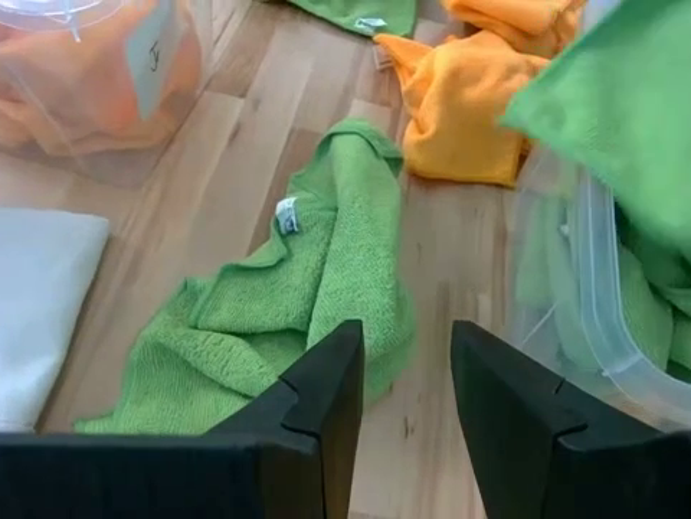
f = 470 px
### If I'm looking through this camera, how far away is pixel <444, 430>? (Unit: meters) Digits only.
0.285

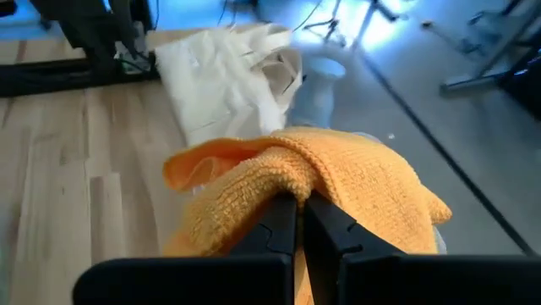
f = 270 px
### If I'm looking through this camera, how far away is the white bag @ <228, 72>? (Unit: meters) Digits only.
0.566

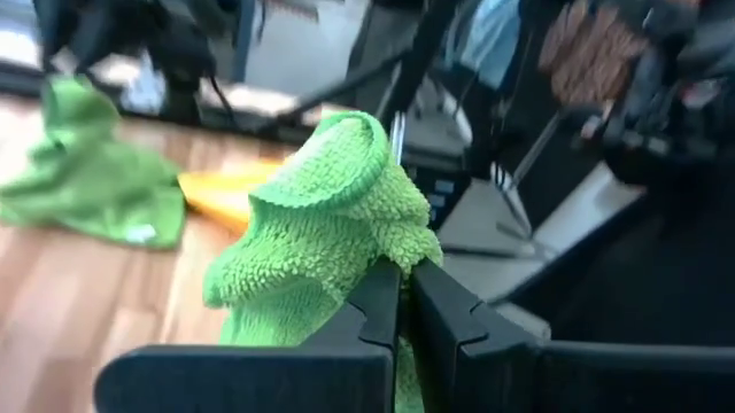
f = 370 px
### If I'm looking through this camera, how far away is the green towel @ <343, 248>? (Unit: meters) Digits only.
0.098

